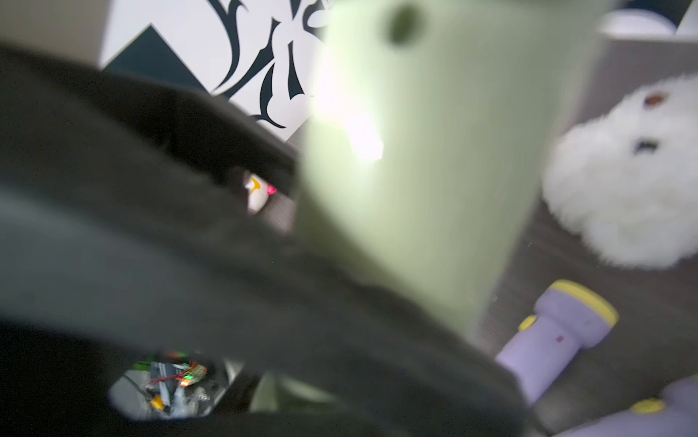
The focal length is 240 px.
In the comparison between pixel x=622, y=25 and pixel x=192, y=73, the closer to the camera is pixel x=622, y=25.
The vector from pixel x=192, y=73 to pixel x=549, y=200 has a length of 61.3 cm.
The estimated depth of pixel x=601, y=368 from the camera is 20.3 cm.
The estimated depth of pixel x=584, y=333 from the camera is 18.8 cm.
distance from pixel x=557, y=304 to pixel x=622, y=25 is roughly 41.4 cm
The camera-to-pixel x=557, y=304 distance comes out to 20.2 cm.
